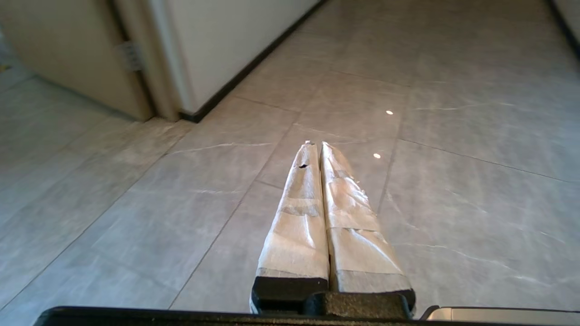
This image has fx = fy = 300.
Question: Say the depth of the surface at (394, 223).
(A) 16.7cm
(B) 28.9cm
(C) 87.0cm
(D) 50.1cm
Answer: (C) 87.0cm

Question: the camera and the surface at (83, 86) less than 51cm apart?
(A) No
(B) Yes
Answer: (A) No

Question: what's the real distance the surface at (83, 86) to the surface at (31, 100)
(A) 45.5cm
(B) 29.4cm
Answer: (B) 29.4cm

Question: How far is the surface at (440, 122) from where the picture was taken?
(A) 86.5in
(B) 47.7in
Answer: (B) 47.7in

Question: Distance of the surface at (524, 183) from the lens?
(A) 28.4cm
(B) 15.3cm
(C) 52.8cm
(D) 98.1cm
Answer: (D) 98.1cm

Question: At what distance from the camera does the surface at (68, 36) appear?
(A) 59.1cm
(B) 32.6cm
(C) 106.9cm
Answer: (C) 106.9cm

